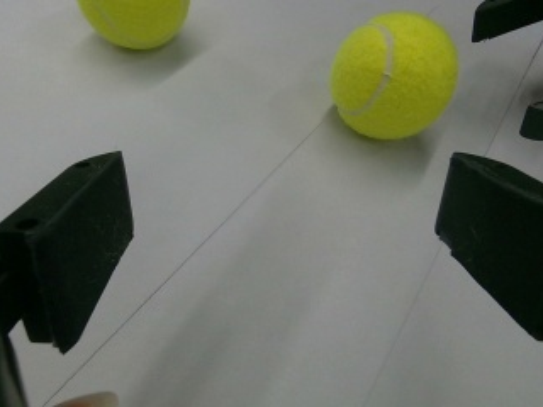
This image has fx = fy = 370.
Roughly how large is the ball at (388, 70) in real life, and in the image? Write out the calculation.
Physical size ≈ 6.3 cm
Edge pixels: (351, 33), (436, 118)
Apparent size = √((436 - 351)² + (118 - 33)²) = 120 px
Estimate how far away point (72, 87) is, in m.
0.213
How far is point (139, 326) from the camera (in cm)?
14.5
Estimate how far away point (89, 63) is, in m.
0.226
